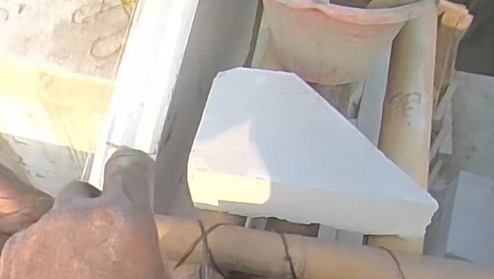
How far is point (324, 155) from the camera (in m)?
0.66
